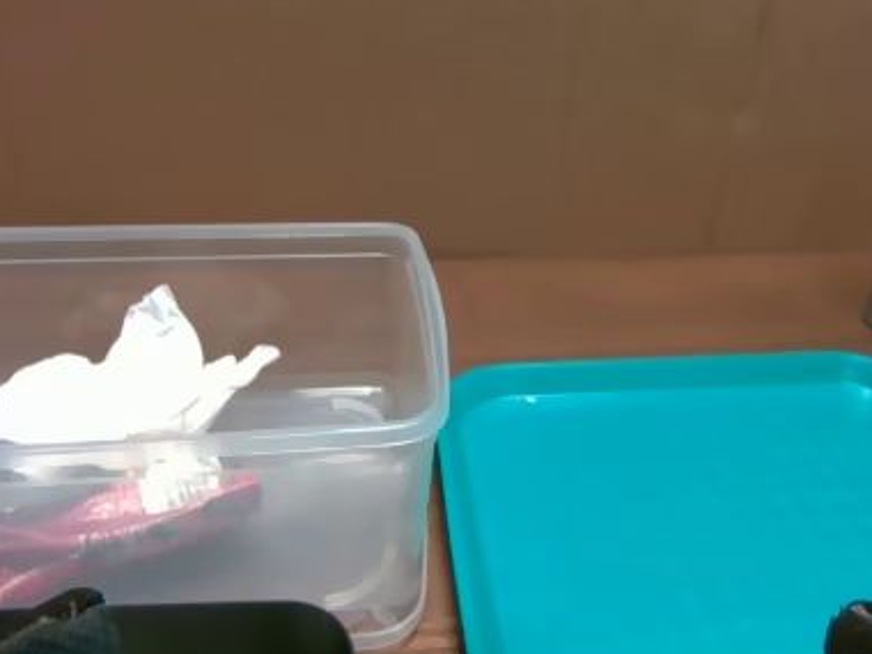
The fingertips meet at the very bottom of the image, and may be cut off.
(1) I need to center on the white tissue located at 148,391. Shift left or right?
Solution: left
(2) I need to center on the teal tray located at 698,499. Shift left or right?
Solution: right
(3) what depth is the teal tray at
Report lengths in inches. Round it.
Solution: 15
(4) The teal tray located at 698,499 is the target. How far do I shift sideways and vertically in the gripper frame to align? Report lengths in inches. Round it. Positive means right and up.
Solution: [4, -6]
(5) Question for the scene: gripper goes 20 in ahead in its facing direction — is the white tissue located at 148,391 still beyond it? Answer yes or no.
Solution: no
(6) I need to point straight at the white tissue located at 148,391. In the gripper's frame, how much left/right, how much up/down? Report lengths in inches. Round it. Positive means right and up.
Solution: [-6, -4]
